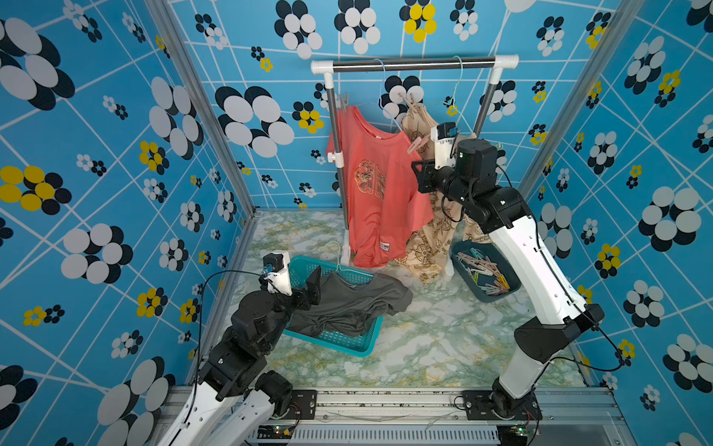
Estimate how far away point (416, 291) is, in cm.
97.7
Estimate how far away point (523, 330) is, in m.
0.495
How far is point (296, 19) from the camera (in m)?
0.741
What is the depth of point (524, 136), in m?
0.994
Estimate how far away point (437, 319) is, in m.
0.911
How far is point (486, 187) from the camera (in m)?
0.506
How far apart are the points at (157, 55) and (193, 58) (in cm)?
10.5
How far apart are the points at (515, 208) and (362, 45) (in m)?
0.647
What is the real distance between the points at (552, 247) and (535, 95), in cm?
52.6
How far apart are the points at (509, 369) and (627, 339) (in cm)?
39.4
